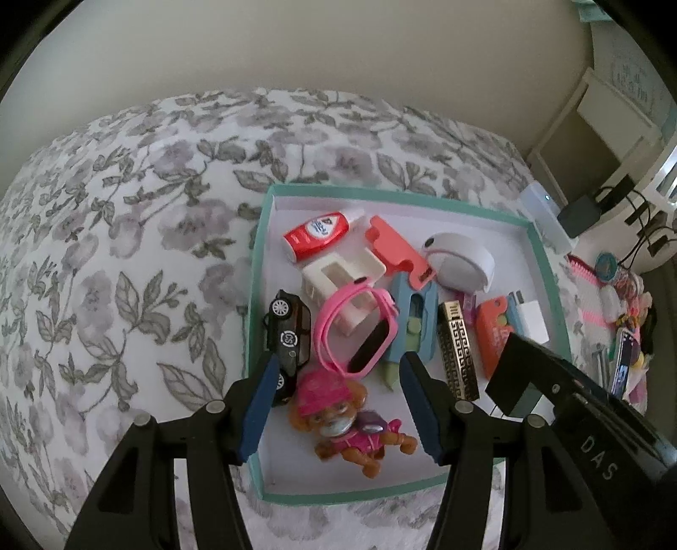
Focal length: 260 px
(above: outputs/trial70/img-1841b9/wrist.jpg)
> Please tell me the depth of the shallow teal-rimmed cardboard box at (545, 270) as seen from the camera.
219 mm
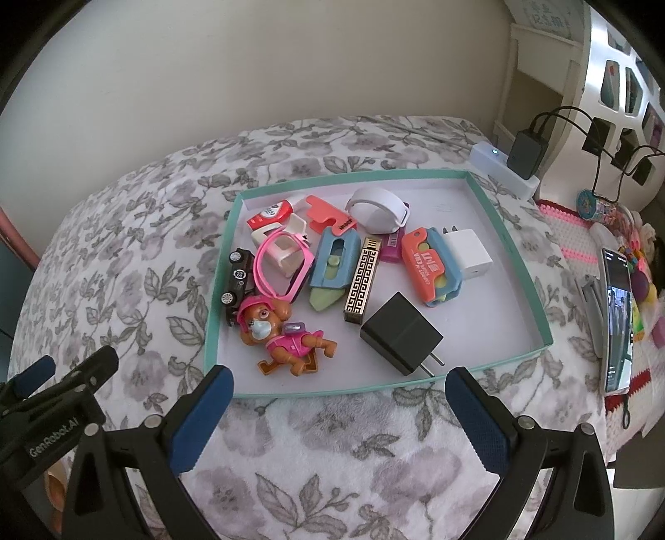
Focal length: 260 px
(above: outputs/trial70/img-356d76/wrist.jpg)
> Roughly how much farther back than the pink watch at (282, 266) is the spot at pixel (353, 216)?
36 mm
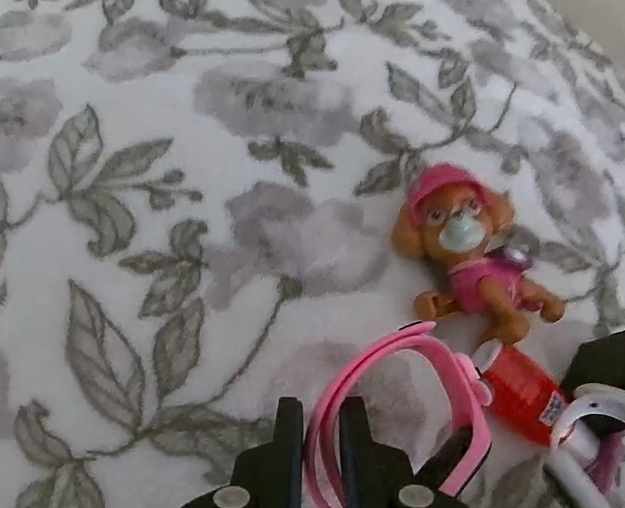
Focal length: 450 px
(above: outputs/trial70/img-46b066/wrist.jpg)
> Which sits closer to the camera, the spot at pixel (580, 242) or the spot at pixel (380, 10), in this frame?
the spot at pixel (580, 242)
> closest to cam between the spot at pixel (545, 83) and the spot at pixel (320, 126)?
the spot at pixel (320, 126)
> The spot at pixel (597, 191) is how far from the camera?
228 mm
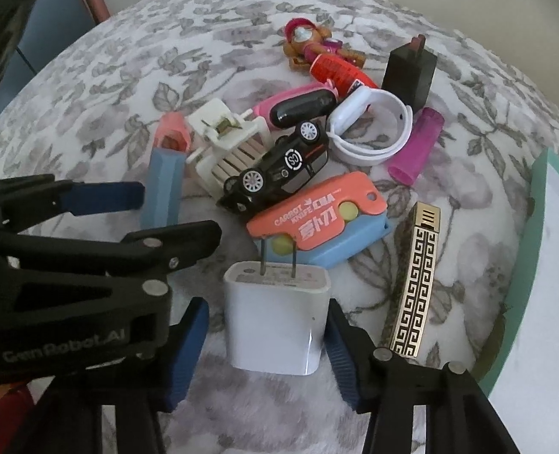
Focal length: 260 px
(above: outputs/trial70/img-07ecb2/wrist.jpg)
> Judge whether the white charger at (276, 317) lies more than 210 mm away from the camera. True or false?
false
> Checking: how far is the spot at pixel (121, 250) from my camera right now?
72 mm
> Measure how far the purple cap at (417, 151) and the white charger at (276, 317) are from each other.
140 mm
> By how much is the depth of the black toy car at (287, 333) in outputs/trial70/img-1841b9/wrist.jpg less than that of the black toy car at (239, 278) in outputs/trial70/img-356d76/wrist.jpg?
62 mm
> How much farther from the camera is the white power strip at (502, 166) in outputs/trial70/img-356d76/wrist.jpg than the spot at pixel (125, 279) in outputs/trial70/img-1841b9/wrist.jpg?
103 mm
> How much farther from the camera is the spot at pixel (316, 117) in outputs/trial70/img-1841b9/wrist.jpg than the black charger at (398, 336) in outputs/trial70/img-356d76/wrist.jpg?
112 mm
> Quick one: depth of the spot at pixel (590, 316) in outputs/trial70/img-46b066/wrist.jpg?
195 mm
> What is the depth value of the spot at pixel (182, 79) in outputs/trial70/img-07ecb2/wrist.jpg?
218 mm
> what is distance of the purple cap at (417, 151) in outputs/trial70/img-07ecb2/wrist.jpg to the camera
153 mm
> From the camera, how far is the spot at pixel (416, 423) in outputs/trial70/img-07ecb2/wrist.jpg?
96 mm
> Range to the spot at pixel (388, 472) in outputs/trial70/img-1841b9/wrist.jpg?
152 mm
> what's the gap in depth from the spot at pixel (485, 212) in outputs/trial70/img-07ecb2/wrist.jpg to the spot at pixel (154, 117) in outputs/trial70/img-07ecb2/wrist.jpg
56 mm
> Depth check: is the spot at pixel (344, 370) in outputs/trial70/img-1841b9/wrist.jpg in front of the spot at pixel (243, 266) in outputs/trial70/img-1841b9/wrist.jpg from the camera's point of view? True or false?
true
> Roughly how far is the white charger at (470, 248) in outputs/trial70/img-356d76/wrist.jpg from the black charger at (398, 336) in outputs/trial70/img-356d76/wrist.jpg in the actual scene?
112 mm
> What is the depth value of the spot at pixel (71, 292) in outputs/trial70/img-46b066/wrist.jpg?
154 mm
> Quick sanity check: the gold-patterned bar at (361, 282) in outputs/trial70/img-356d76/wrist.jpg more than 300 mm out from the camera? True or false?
false
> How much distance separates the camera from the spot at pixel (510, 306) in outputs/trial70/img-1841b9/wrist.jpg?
181 mm
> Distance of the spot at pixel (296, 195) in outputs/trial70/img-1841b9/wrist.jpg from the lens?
207 mm
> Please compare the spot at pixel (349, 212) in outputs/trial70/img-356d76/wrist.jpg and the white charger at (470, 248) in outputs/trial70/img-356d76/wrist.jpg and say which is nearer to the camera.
the white charger at (470, 248) in outputs/trial70/img-356d76/wrist.jpg
